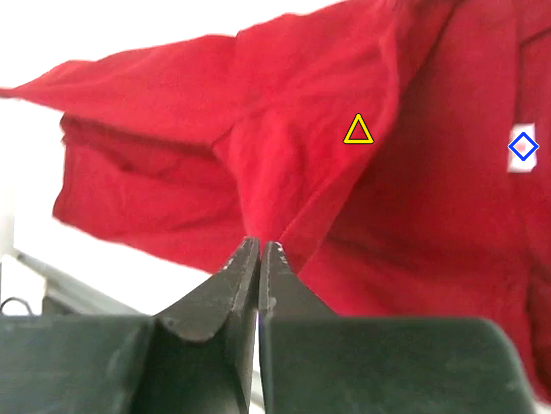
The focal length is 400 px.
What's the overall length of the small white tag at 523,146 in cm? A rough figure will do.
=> ~3 cm.
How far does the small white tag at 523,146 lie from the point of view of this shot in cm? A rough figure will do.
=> ~23 cm.
